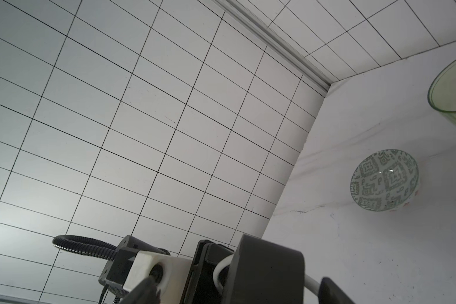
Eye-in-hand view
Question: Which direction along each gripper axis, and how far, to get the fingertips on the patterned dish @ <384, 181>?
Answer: right 11.8 in, down 4.1 in, forward 11.6 in

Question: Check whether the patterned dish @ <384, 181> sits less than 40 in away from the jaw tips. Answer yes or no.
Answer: yes

